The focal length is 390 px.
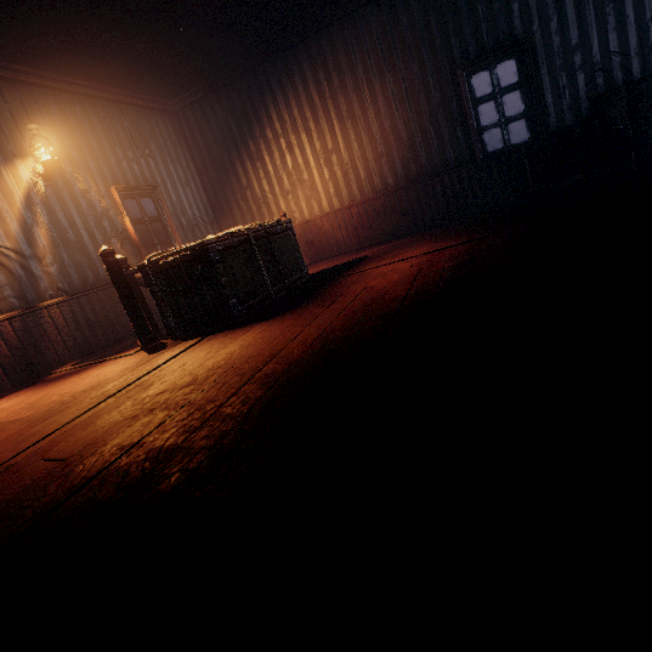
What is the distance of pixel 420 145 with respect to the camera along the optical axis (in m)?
6.77

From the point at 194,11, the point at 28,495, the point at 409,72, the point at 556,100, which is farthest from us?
the point at 409,72

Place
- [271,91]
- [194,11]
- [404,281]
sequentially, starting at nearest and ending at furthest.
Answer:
[404,281], [194,11], [271,91]

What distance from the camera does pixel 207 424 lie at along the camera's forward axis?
5.79 ft

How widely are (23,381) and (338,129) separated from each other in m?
6.27

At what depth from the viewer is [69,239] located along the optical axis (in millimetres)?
5551

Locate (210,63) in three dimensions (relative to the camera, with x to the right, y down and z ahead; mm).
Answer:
(-2061, -4710, 6946)

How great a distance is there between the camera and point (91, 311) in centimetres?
559

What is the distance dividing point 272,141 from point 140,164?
8.16 feet

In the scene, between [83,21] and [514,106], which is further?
[514,106]

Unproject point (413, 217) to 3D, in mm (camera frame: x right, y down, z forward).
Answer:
(1634, -2012, 7197)

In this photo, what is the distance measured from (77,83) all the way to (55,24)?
141 cm

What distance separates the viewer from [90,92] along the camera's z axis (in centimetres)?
624

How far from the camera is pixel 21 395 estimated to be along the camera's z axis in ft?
13.7

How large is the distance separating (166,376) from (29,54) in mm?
5337

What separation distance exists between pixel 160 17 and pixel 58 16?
1.24 m

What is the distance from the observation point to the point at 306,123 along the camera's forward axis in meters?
7.28

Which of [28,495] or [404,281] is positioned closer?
[28,495]

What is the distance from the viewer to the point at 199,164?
8.31 m

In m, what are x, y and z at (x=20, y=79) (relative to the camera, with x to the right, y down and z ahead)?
(-4.14, -3.35, 5.27)

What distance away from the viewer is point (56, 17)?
4649 millimetres

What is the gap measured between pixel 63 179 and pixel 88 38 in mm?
1886

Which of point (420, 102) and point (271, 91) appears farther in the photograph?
point (271, 91)
